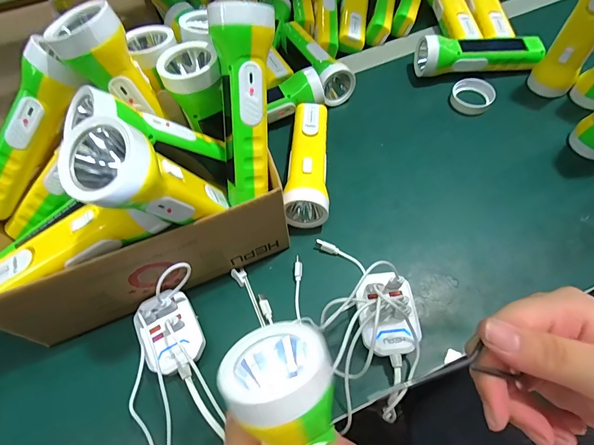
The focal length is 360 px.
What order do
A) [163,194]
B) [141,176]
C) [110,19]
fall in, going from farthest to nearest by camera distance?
[110,19], [163,194], [141,176]

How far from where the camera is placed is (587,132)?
42.4 cm

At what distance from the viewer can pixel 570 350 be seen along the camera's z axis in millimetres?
161

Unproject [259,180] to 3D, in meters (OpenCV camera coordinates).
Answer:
(-0.033, -0.037, 0.321)

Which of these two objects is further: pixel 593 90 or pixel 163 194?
pixel 593 90

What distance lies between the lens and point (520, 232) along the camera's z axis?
393 millimetres

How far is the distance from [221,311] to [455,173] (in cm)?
31.3

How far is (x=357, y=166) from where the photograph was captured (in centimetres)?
45.7

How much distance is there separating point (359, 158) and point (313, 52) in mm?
171

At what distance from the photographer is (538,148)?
444mm

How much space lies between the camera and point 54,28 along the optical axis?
0.270m

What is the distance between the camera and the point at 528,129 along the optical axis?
460mm

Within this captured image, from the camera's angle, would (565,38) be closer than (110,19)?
No

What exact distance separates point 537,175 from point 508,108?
0.109 m

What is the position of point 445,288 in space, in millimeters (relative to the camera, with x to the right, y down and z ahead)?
(153, 67, 370)

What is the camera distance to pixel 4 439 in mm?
326

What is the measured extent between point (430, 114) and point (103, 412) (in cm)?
50.3

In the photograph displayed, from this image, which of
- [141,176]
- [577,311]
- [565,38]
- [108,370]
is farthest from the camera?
[565,38]

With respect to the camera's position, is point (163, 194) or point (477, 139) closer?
point (163, 194)

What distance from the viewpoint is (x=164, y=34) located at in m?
0.330

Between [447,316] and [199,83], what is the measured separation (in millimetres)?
316

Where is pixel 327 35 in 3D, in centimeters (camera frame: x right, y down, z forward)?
(4.6, -28.3, 54.5)

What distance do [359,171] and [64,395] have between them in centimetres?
39.1
